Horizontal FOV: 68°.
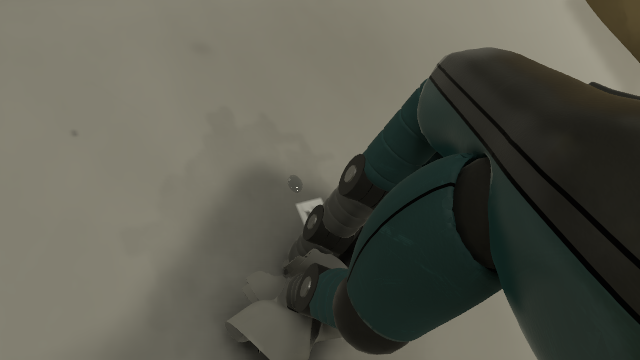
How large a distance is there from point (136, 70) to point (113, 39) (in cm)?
1.6

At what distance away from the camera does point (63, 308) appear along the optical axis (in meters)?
0.142

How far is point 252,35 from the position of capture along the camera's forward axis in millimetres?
235

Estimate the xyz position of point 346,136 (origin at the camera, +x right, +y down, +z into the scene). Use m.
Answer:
(0.013, -0.022, 0.238)

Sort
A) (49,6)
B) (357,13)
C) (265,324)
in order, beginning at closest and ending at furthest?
1. (265,324)
2. (49,6)
3. (357,13)

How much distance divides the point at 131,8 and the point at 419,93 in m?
0.136

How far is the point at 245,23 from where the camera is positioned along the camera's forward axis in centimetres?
23.7

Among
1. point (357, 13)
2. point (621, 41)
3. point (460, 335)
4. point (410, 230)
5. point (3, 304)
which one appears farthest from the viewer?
point (621, 41)

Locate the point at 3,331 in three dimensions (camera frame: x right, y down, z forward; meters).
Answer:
(-0.088, 0.042, 0.133)

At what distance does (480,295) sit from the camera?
0.307 feet

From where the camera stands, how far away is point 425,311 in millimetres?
99

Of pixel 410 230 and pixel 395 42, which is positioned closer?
pixel 410 230

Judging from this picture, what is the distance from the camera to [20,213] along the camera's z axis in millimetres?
148

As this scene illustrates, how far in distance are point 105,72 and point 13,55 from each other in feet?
0.099

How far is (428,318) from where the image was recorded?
101 mm

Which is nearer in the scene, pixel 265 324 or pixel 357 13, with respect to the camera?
pixel 265 324

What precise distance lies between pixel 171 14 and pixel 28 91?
0.244ft

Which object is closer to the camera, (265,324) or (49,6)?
(265,324)

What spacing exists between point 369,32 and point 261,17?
0.075 meters

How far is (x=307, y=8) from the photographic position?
0.879 ft

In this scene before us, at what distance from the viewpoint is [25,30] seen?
17.5 centimetres

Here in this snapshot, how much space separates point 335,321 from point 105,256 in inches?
3.23

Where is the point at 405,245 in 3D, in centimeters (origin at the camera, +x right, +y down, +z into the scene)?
(1.7, 1.3, 9.4)
